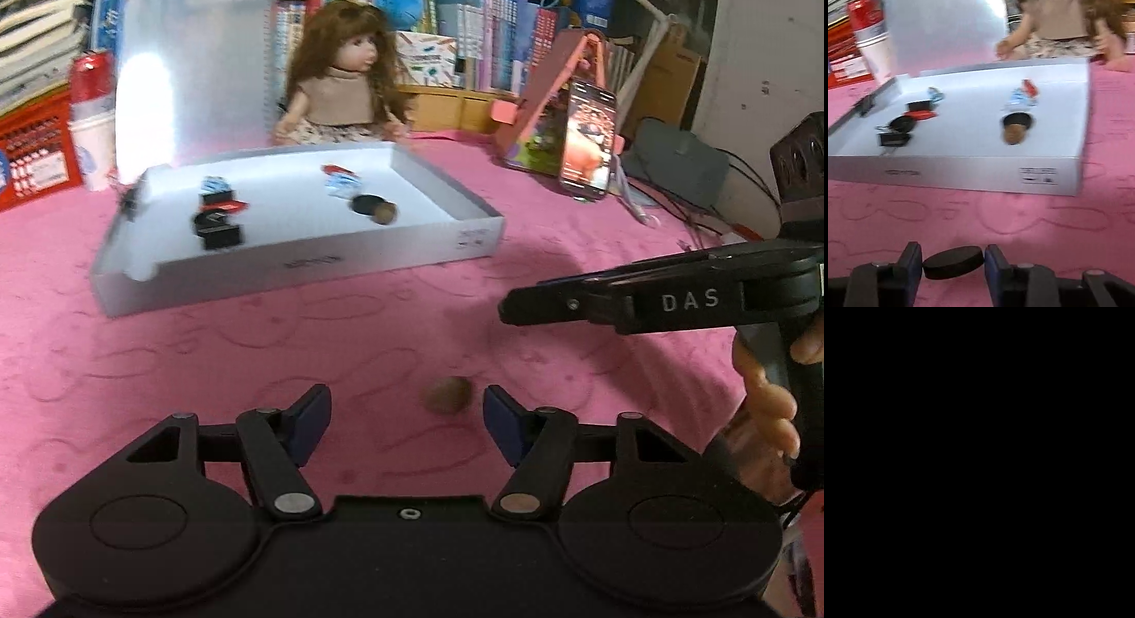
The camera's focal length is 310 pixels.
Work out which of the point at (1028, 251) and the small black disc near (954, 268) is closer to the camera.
The small black disc near (954, 268).

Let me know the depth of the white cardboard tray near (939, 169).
26.2 centimeters.

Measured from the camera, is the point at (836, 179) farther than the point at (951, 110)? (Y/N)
N.

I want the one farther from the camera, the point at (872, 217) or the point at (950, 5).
The point at (950, 5).

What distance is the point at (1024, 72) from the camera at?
42.6 centimeters.

